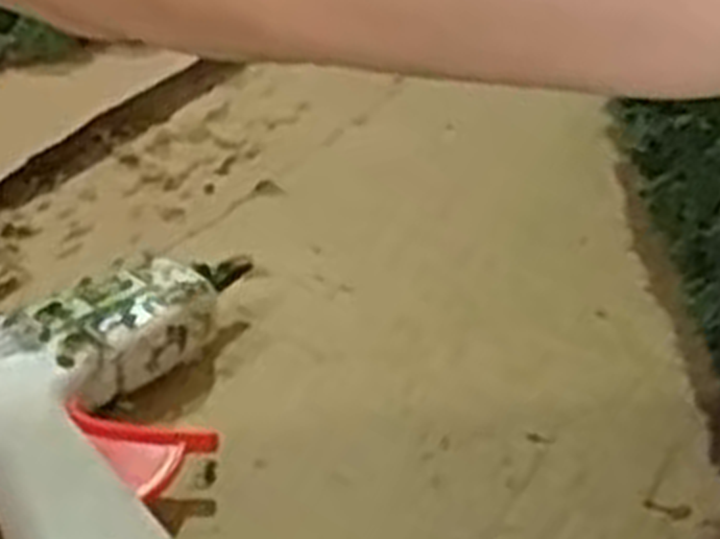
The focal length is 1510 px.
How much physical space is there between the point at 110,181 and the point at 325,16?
31.5 cm

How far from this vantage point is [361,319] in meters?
0.48

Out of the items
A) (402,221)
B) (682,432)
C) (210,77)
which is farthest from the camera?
(210,77)

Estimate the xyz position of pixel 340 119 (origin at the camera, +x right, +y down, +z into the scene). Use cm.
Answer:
(-0.8, -6.0, 60.4)

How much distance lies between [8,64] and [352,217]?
0.566ft

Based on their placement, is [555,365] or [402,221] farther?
[402,221]

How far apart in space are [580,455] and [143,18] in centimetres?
20.7

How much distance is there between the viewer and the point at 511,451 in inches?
16.51

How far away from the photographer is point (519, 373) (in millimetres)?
456

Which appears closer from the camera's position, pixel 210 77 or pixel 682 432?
pixel 682 432

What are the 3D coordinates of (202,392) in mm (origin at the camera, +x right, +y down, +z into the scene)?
(-46, 36, 446)

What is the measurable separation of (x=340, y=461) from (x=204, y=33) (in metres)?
0.18

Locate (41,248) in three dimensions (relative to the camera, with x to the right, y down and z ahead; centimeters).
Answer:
(-10.8, -0.7, 52.0)

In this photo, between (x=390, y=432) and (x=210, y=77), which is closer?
(x=390, y=432)

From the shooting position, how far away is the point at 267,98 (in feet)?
2.02

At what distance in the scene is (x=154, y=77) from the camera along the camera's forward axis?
2.088 feet

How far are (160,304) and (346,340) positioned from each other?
0.07m

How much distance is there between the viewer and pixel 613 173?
57.0 cm

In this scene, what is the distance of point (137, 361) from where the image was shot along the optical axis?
42.7cm

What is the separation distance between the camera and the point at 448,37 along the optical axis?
25.0cm

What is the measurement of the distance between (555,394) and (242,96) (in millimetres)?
229

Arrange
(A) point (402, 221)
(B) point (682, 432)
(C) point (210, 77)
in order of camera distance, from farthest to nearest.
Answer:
1. (C) point (210, 77)
2. (A) point (402, 221)
3. (B) point (682, 432)

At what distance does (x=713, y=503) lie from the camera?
0.40 meters
